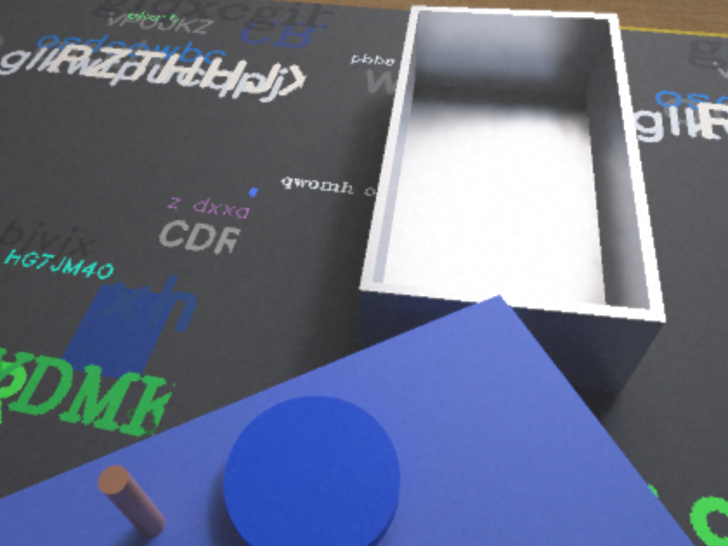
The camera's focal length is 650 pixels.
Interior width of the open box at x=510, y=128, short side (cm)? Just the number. 9.5
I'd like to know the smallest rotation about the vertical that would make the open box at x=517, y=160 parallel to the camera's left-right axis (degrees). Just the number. 82
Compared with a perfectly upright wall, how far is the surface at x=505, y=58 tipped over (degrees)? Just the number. 0
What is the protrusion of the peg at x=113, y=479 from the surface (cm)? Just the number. 3.0
